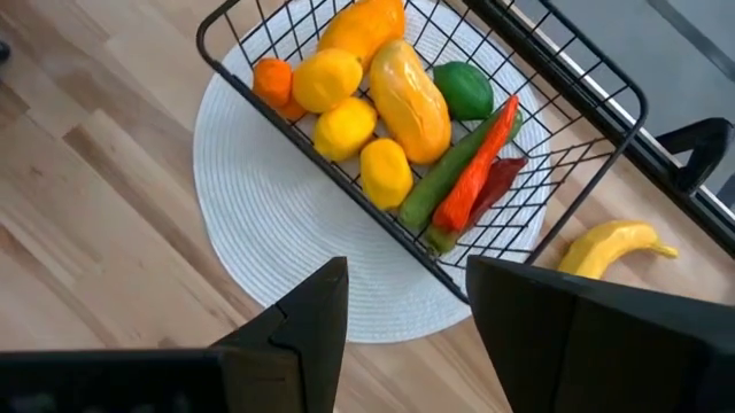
If you counted objects on each side of the photo's vertical midline, which side's count, left or right, would leave out the yellow toy banana?
Answer:
left
If the arm is centered on the small orange fruit at 273,79 and needs to be centered on the yellow toy banana, does it move left or right in the camera view?
Answer:
right
In a top-to-bottom list of what's in the photo, would the small orange fruit at 273,79 be placed ahead of the yellow toy banana?
Answer:
yes
In the camera image, if the gripper moves a little to the left, is it moving away from or toward the green round fruit at 466,88?
Answer:
away from
If the photo were a map with north at the top, would the yellow toy banana be south of the green round fruit at 466,88?
Answer:
yes
If the green round fruit at 466,88 and the small orange fruit at 273,79 were packed in a box in reverse order from how the photo shows them, which side would the green round fruit at 466,88 be on, left or right?
Answer:
left
